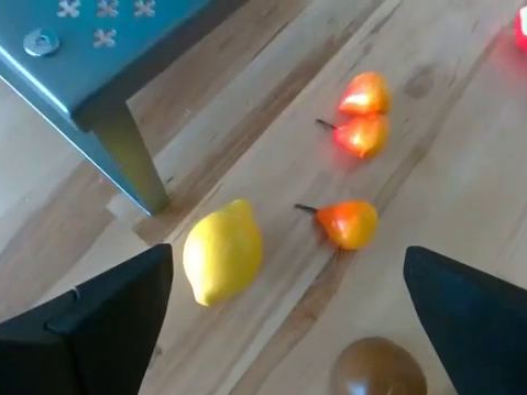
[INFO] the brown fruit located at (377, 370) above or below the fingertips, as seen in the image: below
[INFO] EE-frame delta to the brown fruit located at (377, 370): 5.5 cm right, 9.3 cm down and 4.9 cm forward
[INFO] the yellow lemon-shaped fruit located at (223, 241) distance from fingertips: 8.3 cm
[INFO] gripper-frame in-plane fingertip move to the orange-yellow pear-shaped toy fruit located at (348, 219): 4.5 cm right and 2.7 cm down
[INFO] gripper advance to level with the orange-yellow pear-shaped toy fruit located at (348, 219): 9.8 cm
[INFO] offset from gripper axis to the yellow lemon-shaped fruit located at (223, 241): 2.7 cm left and 2.9 cm down
